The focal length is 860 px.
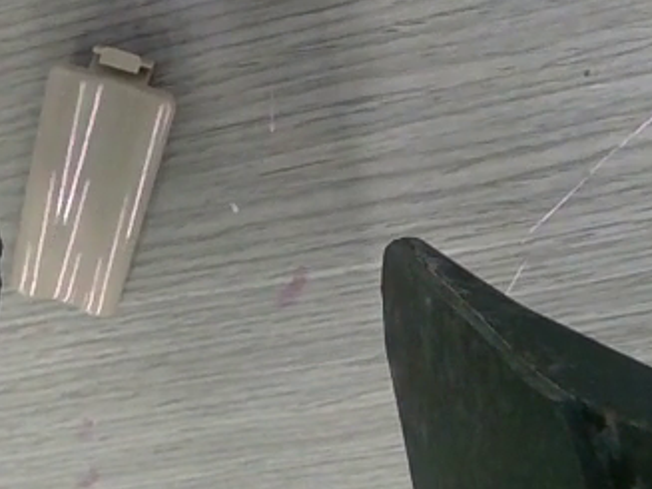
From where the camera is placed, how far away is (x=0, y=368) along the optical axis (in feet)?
0.626

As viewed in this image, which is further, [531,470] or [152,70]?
[152,70]

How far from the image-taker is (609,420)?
0.250 feet

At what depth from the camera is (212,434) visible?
20.3 cm

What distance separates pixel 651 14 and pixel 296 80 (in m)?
0.065

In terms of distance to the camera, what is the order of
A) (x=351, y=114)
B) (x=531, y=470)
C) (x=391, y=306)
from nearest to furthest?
1. (x=531, y=470)
2. (x=391, y=306)
3. (x=351, y=114)

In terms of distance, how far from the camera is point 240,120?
16.5cm

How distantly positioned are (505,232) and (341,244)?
0.108 ft

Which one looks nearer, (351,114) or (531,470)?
(531,470)

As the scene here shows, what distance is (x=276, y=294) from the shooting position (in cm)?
18.5

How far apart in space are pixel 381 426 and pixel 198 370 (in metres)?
0.044

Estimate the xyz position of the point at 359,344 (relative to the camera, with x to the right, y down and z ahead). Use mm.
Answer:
(7, 21, 193)

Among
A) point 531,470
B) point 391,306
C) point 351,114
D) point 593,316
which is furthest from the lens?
point 593,316

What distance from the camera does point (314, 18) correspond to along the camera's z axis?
0.514 feet

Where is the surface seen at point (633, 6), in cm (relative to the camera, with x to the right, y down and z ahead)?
(5.5, -4.3, 16.0)

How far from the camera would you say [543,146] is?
0.566 feet

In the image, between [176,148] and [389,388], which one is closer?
[176,148]

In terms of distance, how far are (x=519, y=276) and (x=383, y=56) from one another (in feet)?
0.185

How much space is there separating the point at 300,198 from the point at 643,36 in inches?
2.76

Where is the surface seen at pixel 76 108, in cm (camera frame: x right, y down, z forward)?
(-4.5, -2.4, 14.9)

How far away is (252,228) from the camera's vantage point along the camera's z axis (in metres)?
0.177

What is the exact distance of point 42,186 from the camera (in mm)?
157
